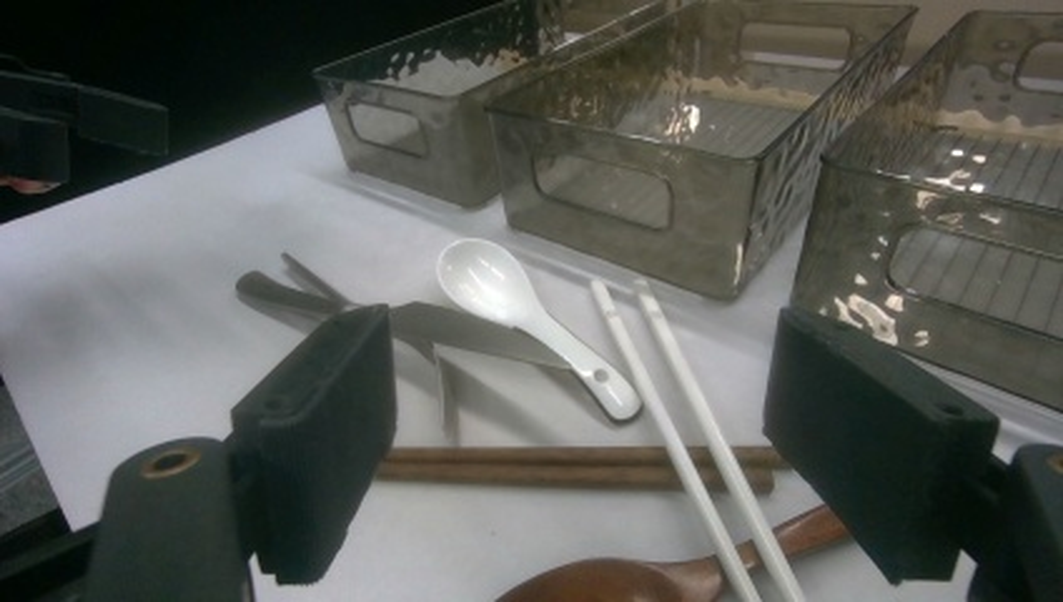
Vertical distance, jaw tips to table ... 10.3 cm.
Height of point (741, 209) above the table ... 5.3 cm.
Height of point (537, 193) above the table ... 3.3 cm.
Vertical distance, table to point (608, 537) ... 0.0 cm.
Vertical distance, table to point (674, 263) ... 1.7 cm.
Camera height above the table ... 18.0 cm.
